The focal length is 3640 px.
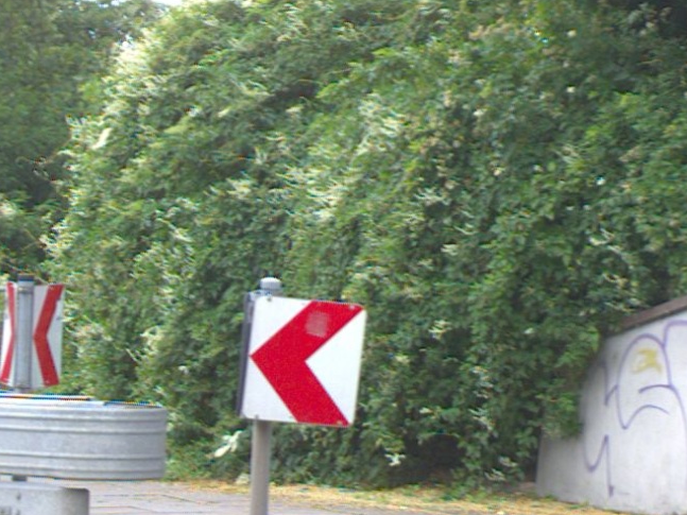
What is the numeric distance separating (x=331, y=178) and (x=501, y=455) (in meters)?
2.39

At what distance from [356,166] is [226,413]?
1.99 meters

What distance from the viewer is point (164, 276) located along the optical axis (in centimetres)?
2360

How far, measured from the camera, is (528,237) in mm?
20509

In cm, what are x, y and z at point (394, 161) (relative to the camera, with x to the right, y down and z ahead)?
(30, -55, 2134)

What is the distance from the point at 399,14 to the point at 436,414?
286 centimetres

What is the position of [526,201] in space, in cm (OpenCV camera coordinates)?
(103, -32, 2062)

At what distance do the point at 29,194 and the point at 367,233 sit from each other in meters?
15.0

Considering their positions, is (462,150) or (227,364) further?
(227,364)

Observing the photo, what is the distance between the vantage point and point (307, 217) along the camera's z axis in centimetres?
2268

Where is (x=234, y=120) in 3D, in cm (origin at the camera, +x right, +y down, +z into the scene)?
(-69, -86, 2316)

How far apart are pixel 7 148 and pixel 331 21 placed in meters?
14.4

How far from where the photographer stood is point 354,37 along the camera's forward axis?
23.2m

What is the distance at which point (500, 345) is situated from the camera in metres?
20.8

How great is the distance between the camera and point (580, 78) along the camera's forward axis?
20.9 m

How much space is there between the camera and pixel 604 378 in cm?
2087

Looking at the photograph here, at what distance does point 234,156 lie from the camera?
75.9ft

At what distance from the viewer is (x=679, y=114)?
798 inches

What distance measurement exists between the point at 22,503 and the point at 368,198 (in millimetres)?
5742
